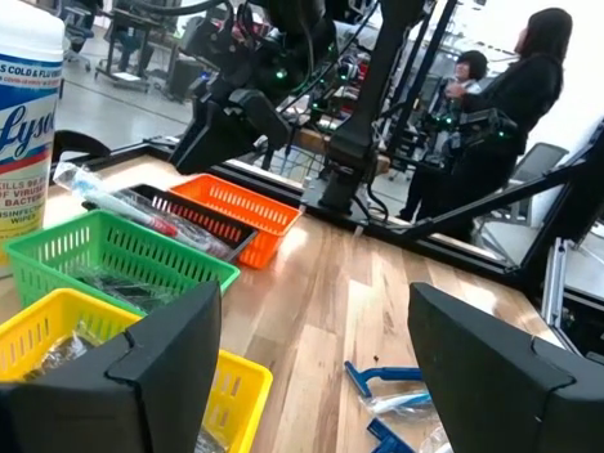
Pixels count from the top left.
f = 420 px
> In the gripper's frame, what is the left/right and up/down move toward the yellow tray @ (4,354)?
Left: 169 millimetres and down: 89 millimetres.
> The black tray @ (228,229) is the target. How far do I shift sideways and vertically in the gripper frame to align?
Left: 74 millimetres and down: 107 millimetres.
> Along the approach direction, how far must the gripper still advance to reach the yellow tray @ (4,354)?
102 millimetres.
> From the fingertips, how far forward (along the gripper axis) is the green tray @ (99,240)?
281 millimetres.
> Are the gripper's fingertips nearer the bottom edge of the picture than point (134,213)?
Yes.
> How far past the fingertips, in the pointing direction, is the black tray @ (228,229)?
371 millimetres.
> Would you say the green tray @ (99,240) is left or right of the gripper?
Left.
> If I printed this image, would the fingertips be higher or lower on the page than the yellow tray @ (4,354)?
Higher.
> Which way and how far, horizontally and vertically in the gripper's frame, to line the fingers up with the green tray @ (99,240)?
Left: 187 millimetres and down: 87 millimetres.
